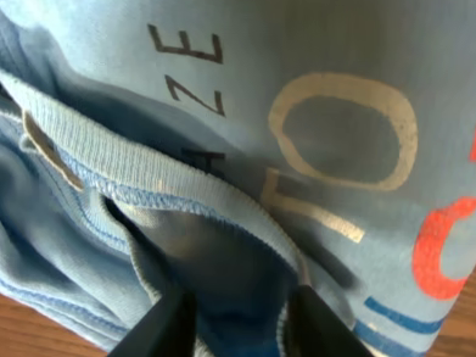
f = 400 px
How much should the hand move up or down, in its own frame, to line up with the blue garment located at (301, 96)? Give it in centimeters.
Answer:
Go 4.7cm up.
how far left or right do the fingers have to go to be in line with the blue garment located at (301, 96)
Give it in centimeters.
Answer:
My estimate is 1.4cm right.
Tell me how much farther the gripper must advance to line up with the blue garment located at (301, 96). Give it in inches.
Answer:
The blue garment located at (301, 96): 0.6in.
